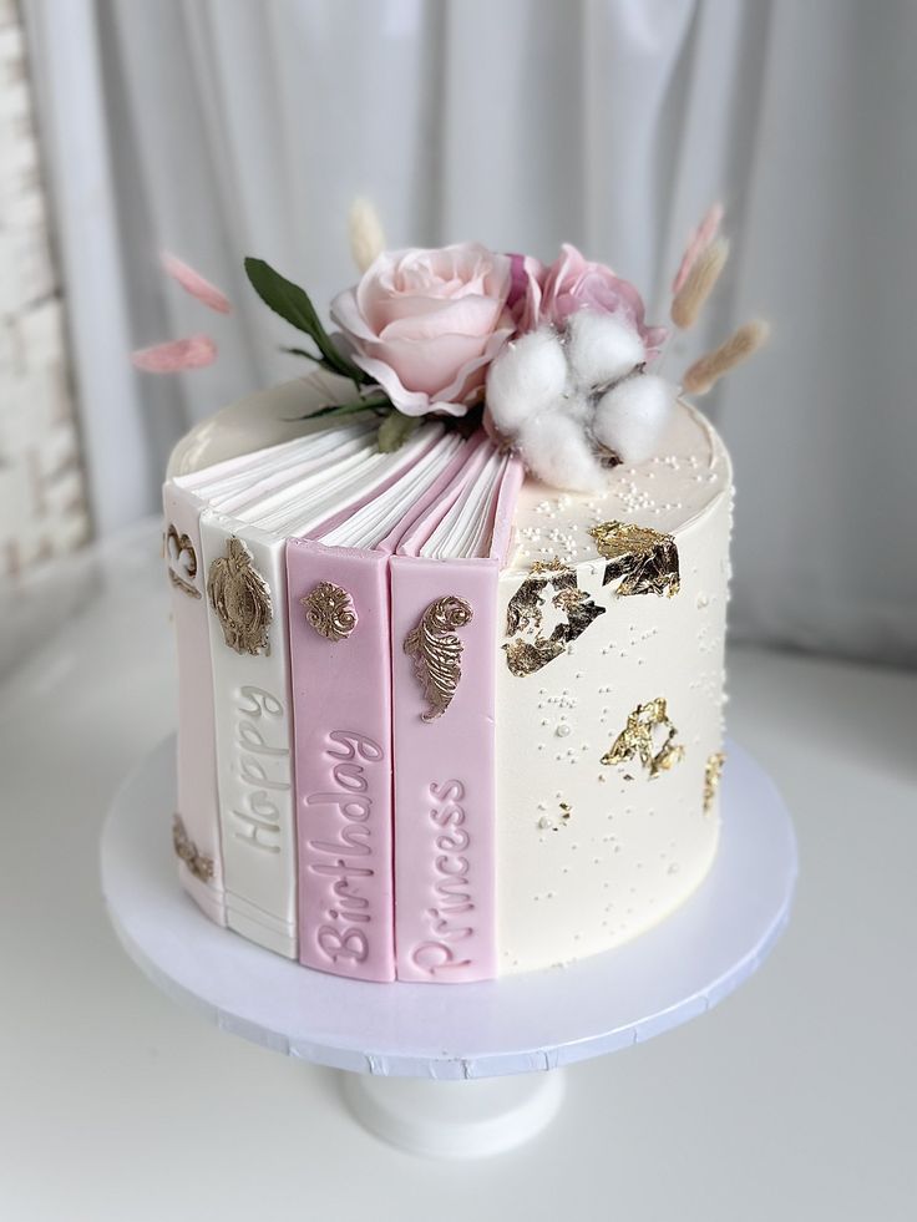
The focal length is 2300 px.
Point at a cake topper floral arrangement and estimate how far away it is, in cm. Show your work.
Pixel: (497, 345)
Edges: (143, 350), (741, 360)
Apparent size = sqrt((741 - 143)**2 + (360 - 350)**2) = 598 px
Actual size ~ 21.3 cm
Depth = focal length * actual size / apparent size = 2300 * 21.3 / 598 = 81.9 cm
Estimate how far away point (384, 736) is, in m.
0.77
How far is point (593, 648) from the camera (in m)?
0.77
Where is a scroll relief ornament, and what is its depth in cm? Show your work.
Pixel: (439, 652)
Edges: (430, 720), (446, 594)
Apparent size = sqrt((446 - 430)**2 + (720 - 594)**2) = 127 px
Actual size ~ 4.1 cm
Depth = focal length * actual size / apparent size = 2300 * 4.1 / 127 = 74.3 cm
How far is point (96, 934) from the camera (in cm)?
101.5
